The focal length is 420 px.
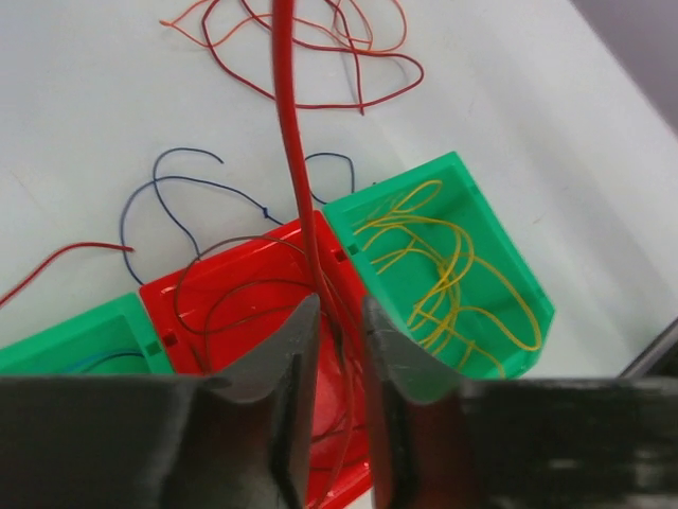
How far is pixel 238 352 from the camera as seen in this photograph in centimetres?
30.3

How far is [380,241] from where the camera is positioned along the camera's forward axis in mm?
354

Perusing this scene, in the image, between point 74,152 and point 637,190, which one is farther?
point 637,190

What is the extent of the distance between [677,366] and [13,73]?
650 millimetres

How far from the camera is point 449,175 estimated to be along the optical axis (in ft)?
1.03

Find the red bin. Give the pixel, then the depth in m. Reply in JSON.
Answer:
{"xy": [222, 286], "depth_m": 0.285}

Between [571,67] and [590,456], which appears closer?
[590,456]

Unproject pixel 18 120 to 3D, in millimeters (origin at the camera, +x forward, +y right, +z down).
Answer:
(314, -251, -104)

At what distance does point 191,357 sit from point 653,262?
18.85 inches

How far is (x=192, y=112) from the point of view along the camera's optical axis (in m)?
0.35

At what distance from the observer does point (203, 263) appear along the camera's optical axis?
241mm

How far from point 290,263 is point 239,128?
0.448ft

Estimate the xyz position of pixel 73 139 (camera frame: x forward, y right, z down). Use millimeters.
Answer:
(320, -212, -91)

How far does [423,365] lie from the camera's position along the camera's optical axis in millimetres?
86

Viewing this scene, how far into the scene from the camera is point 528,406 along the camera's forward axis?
1.26 inches

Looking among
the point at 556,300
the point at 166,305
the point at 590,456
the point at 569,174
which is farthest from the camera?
the point at 569,174

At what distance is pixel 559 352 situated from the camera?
379 millimetres

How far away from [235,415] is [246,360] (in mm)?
50
